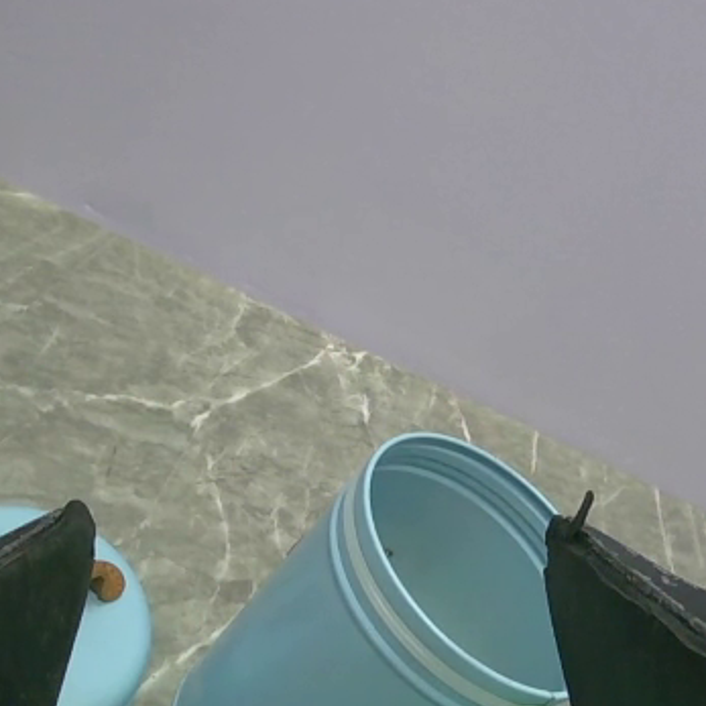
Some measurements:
Where is the blue container at pixel 397,627 left-right relative to the gripper fingers, and how far? Use millimeters.
right: 21 millimetres

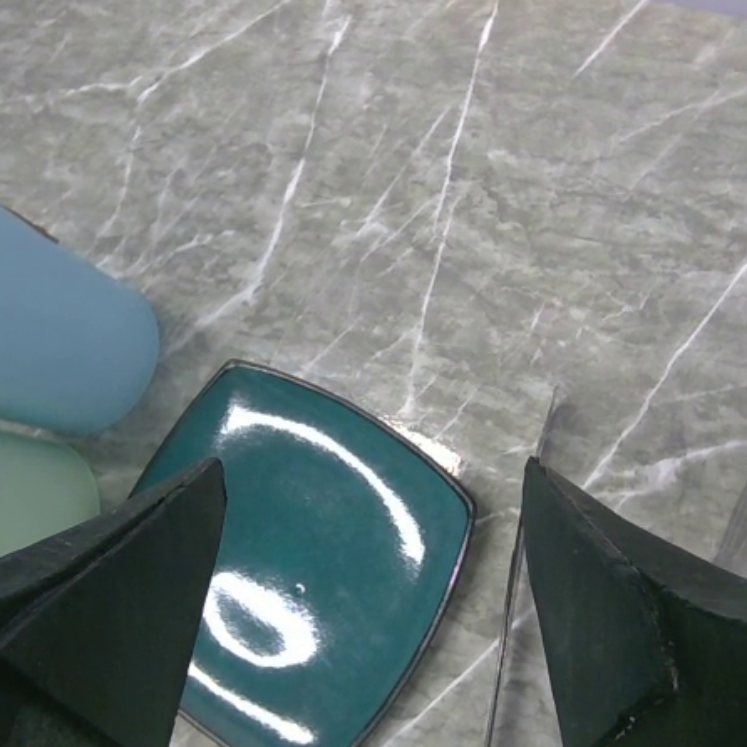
Where is the teal plate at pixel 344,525 left-right relative to the gripper fingers, and how far? Use millimeters.
left: 21 millimetres

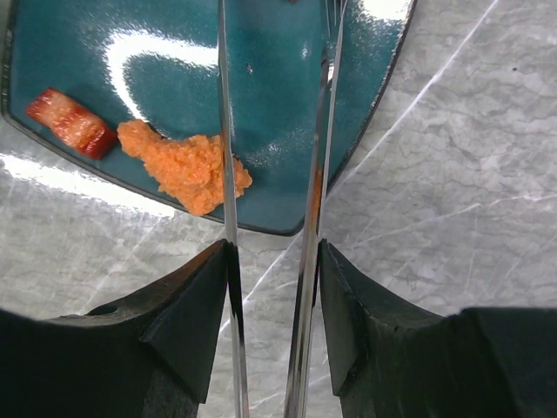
Where is the teal plate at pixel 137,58 left-right relative to the gripper fingers, and how far? Use millimeters.
left: 72 millimetres

